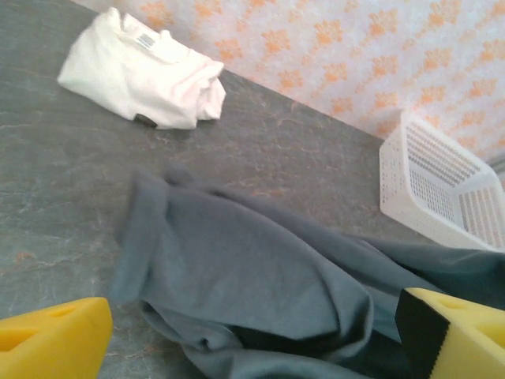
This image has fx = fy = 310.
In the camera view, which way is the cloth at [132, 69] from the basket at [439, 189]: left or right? Left
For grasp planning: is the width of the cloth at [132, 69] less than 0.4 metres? Yep
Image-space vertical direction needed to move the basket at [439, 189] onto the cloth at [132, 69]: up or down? Up
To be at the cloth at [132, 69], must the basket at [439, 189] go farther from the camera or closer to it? Closer
